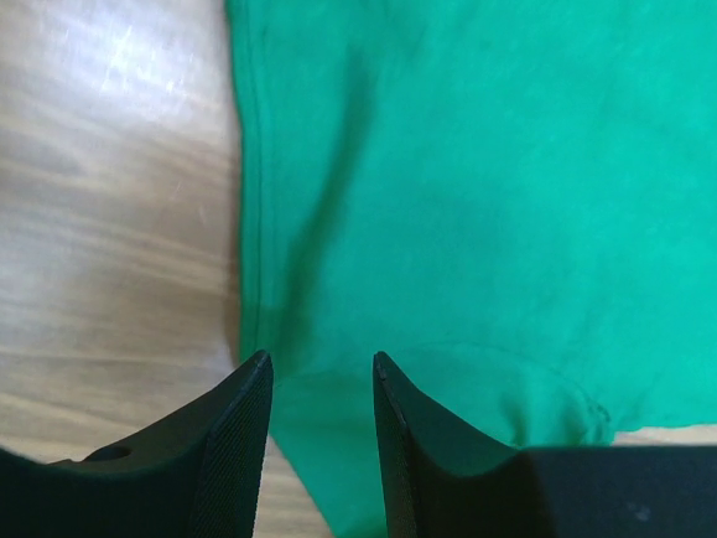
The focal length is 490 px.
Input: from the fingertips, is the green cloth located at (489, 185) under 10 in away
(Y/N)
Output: Y
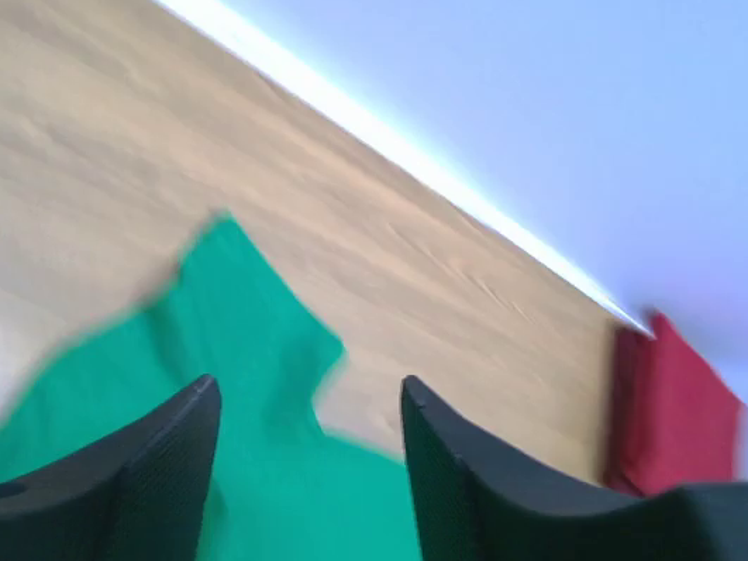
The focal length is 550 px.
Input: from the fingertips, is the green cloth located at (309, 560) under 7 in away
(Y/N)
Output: N
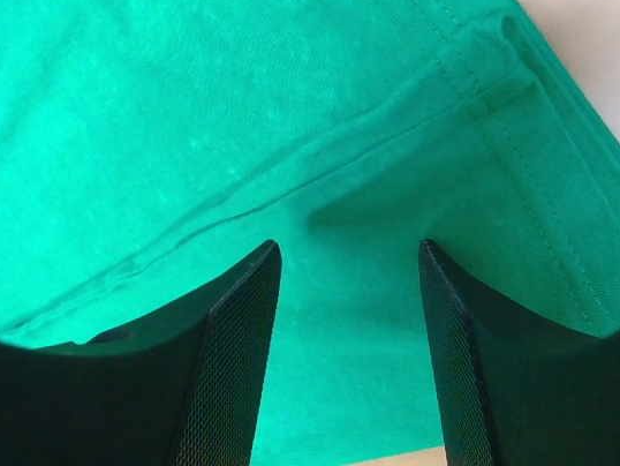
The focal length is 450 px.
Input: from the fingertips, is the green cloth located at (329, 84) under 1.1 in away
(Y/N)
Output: N
